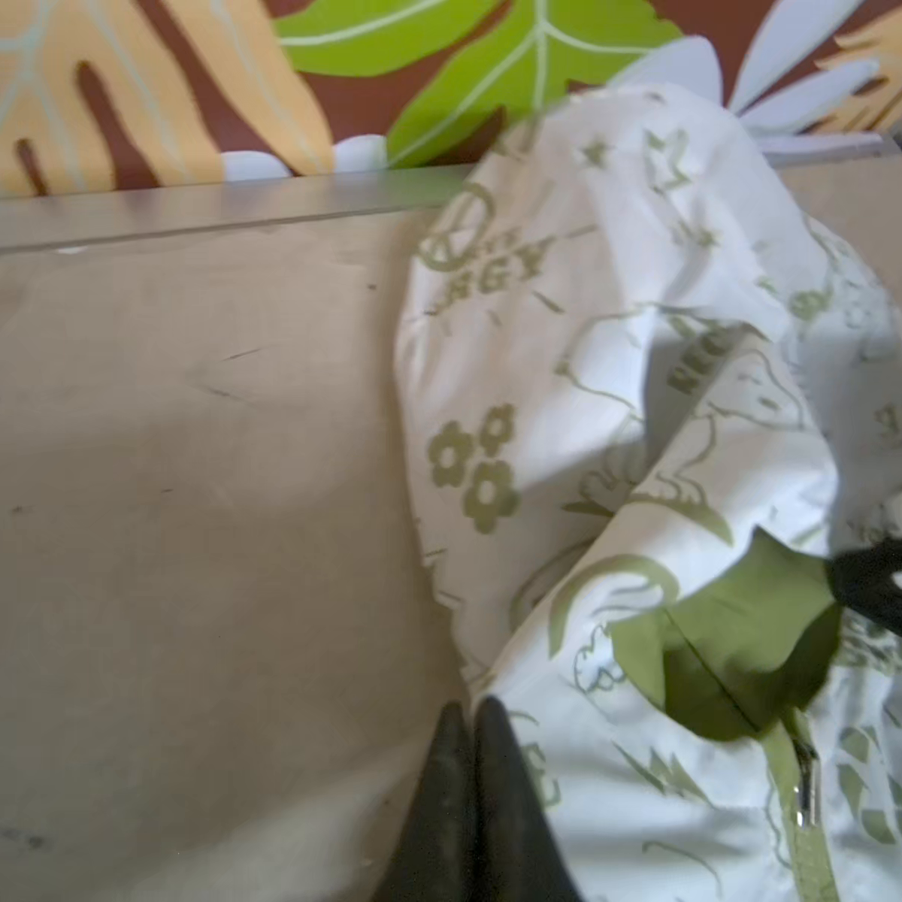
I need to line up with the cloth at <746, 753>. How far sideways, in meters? The arm's lateral step to align the jaws with the cloth at <746, 753> is 0.073 m right.
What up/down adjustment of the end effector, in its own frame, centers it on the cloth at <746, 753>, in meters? The TCP, moving up or down in the gripper frame to center on the cloth at <746, 753>, needs to go 0.041 m down.
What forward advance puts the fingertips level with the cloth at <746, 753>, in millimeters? Moving straight along its axis, the tool tip reaches the level of the cloth at <746, 753> after 22 mm.
